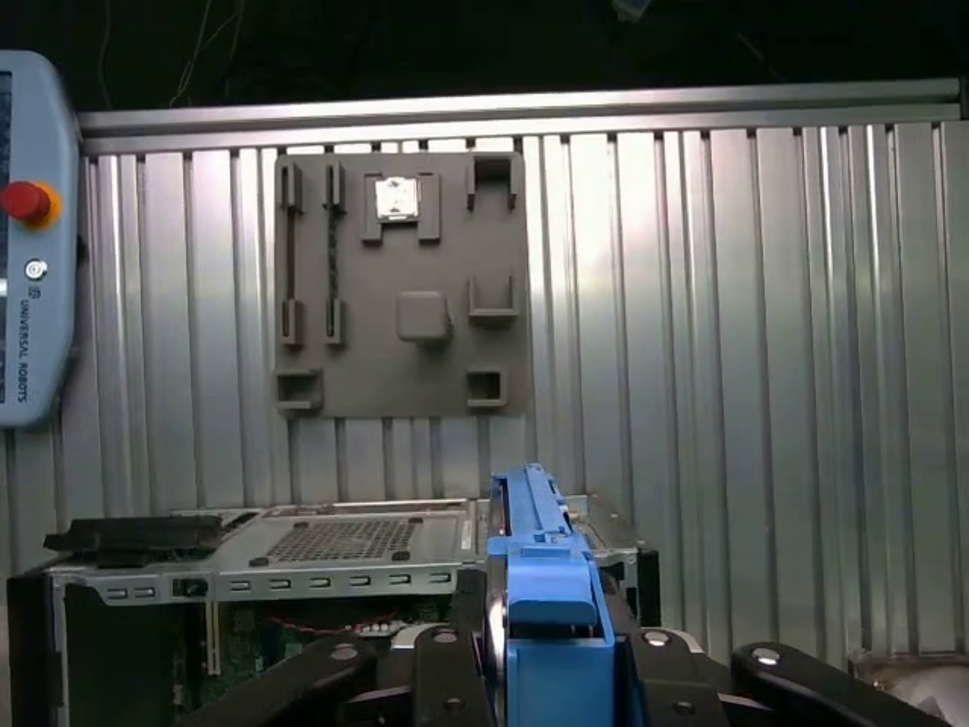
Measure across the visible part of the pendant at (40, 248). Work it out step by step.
Real size ≈ 28.7 cm
Opposite edges: (40, 56), (40, 421)
Size in the image = 421 - 56 = 365 px
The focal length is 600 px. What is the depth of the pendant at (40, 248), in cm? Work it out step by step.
Distance from the camera = focal length × real size / size in the image = 600 × 28.7 / 365 = 47.2 cm
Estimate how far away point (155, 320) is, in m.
0.501
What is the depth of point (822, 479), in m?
0.507
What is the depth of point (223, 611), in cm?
47.6
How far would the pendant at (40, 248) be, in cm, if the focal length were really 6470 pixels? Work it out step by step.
Distance from the camera = focal length × real size / size in the image = 6470 × 28.7 / 365 = 508.7 cm
